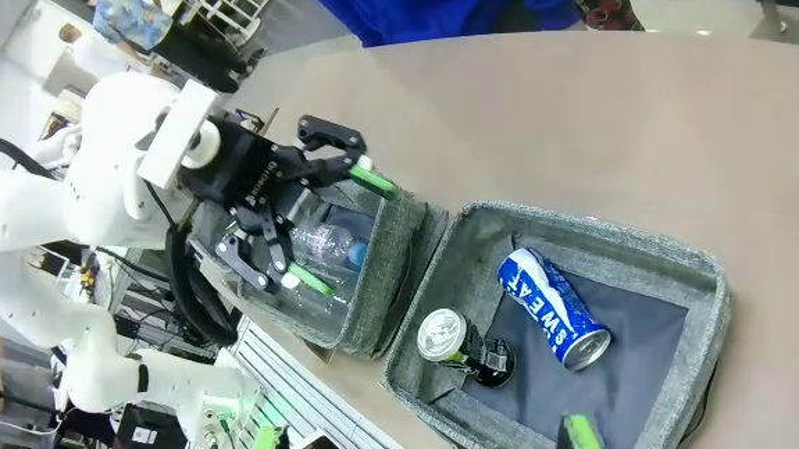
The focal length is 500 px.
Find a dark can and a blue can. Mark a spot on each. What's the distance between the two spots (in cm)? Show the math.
Dark can: at (449, 341), depth ≈ 43.8 cm
Blue can: at (578, 339), depth ≈ 42.7 cm
Gap in the image plane ≈ 11.5 cm
Depth gap = 43.8 - 42.7 = 1.1 cm
Distance = √(gap in the image plane² + depth gap²) = √(11.5² + 1.1²) = 11.6 cm
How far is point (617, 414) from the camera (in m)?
0.421
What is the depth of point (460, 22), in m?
0.832
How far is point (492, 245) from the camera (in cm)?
55.7
